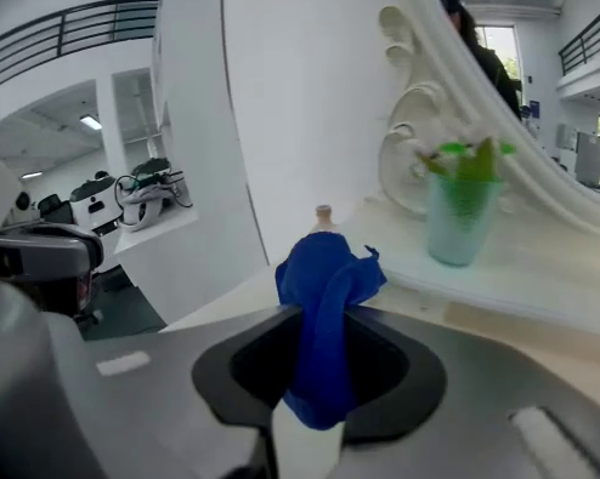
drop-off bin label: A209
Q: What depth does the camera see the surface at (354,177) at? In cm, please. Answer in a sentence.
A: That's 36.4 cm.
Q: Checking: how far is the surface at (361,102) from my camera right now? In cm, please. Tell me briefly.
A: Depth: 26.9 cm.
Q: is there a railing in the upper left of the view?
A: Yes, there's a dark railing up in the top left.
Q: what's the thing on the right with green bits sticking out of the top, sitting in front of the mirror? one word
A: Cup
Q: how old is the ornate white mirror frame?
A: Can't tell its age from a photo.
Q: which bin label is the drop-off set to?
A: The drop-off bin label is A209.
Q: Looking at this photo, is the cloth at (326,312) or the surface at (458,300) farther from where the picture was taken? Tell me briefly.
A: The surface at (458,300).
